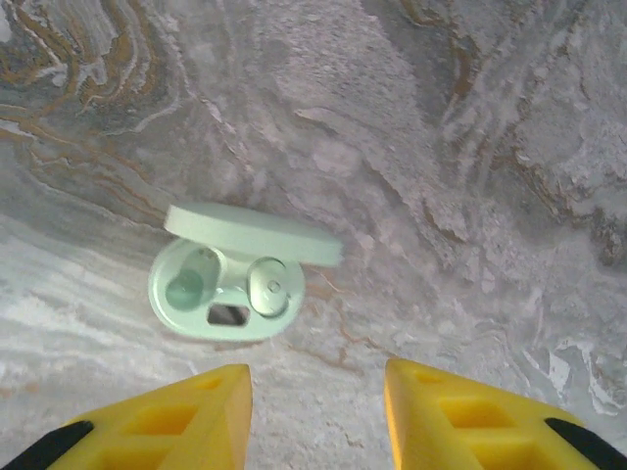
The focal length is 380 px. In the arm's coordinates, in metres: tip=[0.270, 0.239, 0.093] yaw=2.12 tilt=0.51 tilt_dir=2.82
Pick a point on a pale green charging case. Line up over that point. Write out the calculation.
Pale green charging case: pixel (227, 283)
Where the gripper would land: (258, 311)
Offset right in the image ≈ -0.010 m
Offset up in the image ≈ 0.012 m
Image right, in the arm's axes = (cos(yaw), sin(yaw)) = (cos(2.12), sin(2.12)) = (-0.522, 0.853)
Image up, in the arm's axes = (-sin(yaw), cos(yaw)) = (-0.853, -0.522)
Move = offset right × image right + offset up × image up = -0.010 × (-0.522, 0.853) + 0.012 × (-0.853, -0.522) = (-0.005, -0.015) m
Goal = tip + move = (0.270, 0.239) + (-0.005, -0.015) = (0.265, 0.224) m
Distance to move = √((-0.005)² + (-0.015)²) = 0.016 m
Lined up to begin with (within 0.02 m)? 0.016 < 0.02, so yes
